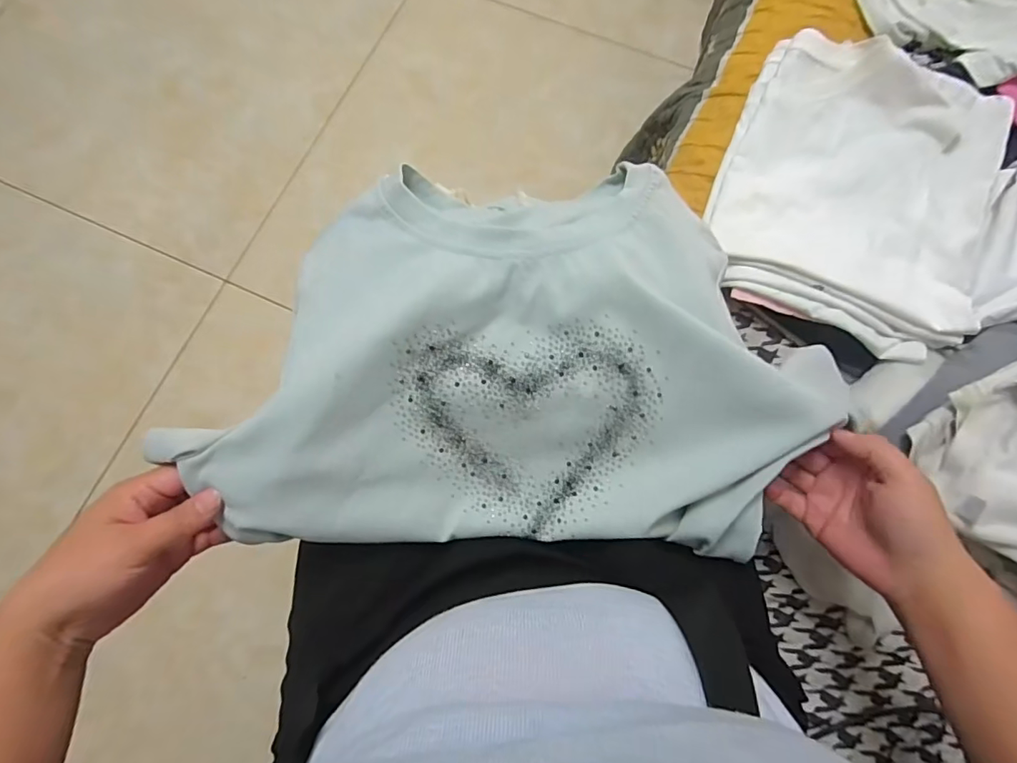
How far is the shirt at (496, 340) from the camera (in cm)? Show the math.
Edges: (154, 430), (803, 452)
True span ≈ 46.0 cm
Span in pixels = √((803 − 154)² + (452 − 430)²) = 649 px
Focal length ≈ 510 px
Distance = focal length × true span / span in pixels = 510 × 46.0 / 649 = 36.1 cm
